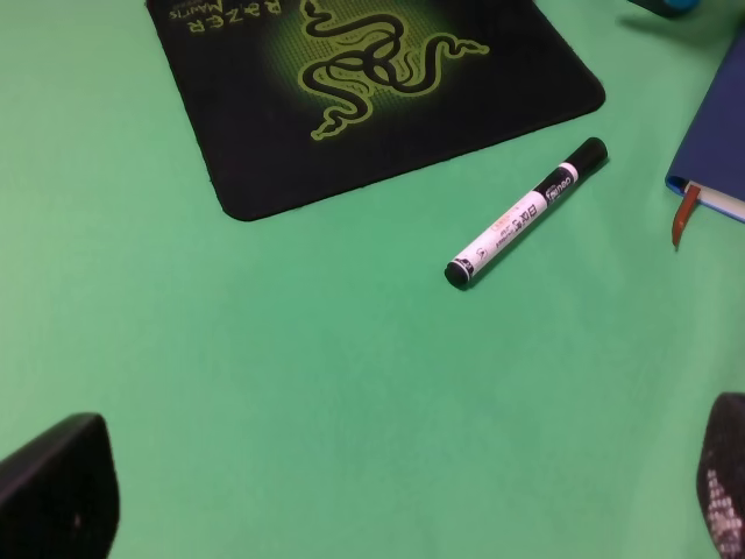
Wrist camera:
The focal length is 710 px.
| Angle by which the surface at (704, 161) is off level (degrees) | 2 |
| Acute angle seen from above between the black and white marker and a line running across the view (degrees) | 45 |
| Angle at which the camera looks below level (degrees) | 58 |
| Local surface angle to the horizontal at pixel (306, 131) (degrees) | 1 |
